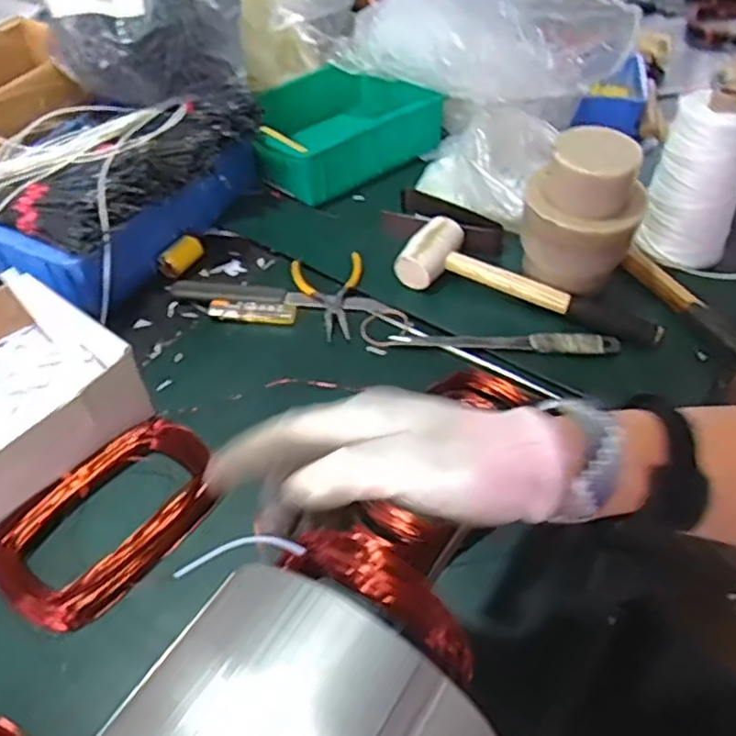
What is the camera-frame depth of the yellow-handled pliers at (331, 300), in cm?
70.9
